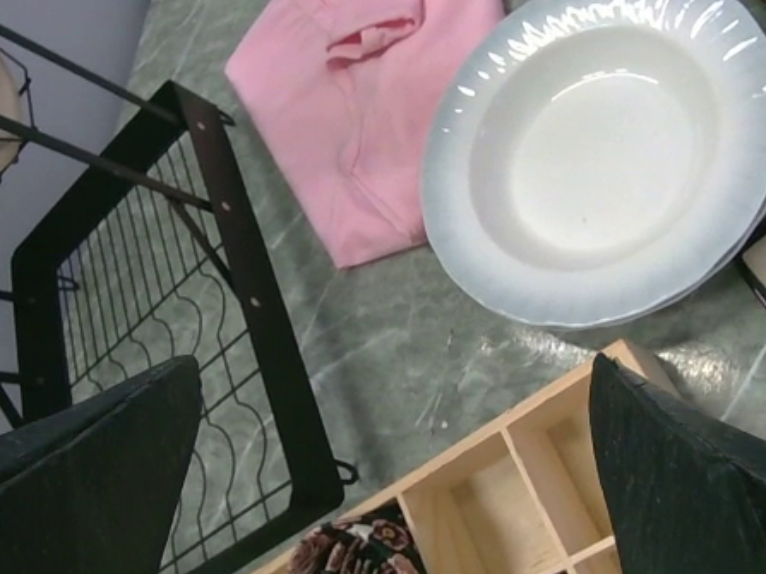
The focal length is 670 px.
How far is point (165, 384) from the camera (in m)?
0.129
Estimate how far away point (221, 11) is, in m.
0.705
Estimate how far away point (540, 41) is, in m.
0.409
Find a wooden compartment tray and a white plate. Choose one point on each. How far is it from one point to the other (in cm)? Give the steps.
Wooden compartment tray: pixel (506, 513), depth ≈ 40.0 cm
White plate: pixel (604, 158), depth ≈ 39.6 cm
Difference in the image plane ≈ 21.8 cm
Depth difference = 40.0 - 39.6 = 0.4 cm
Total distance = √(difference in the image plane² + depth difference²) = √(21.8² + 0.4²) = 21.8 cm
